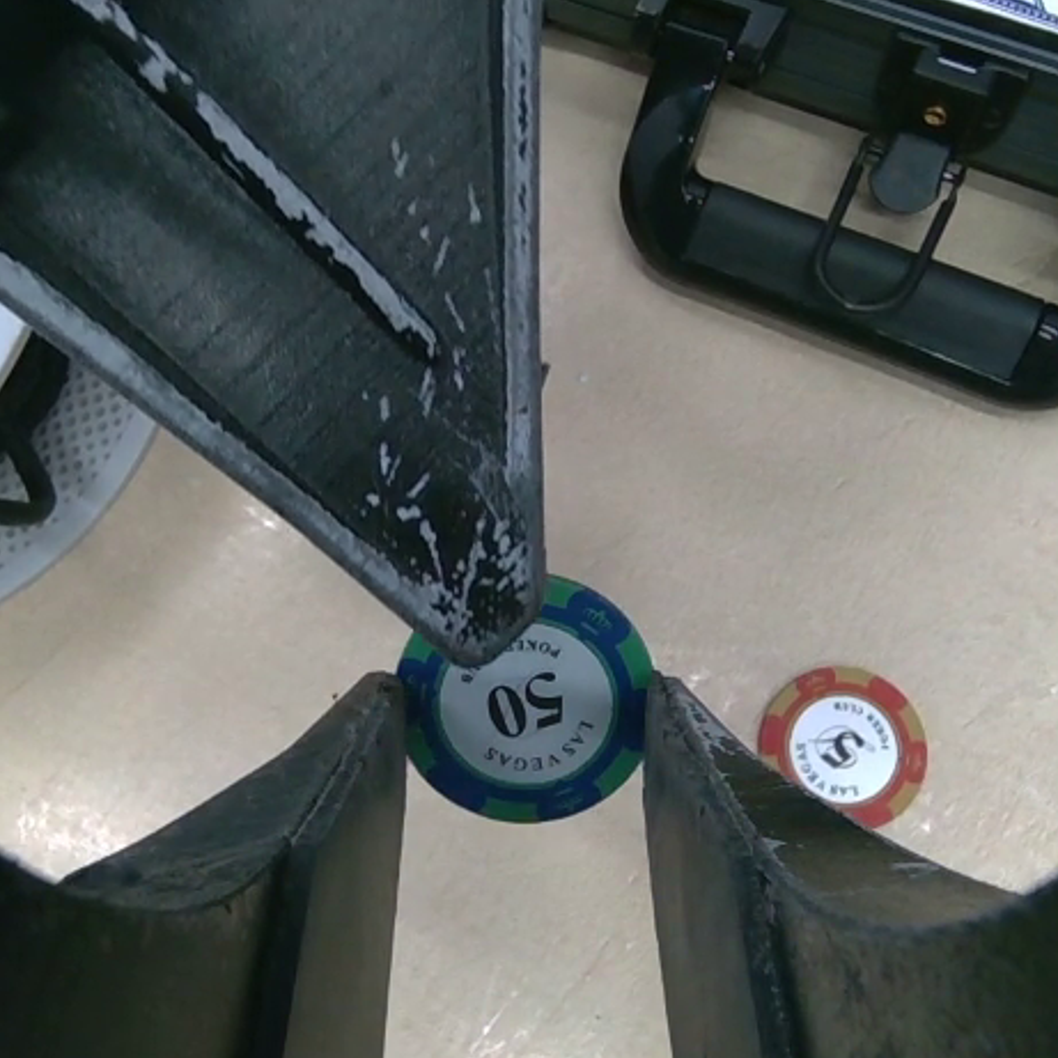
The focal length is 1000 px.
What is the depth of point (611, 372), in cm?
27.3
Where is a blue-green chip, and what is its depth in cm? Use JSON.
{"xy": [526, 724], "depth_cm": 15.0}
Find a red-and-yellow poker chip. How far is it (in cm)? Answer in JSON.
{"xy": [843, 742], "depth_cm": 24.4}
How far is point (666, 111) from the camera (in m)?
0.254
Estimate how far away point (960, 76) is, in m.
0.226
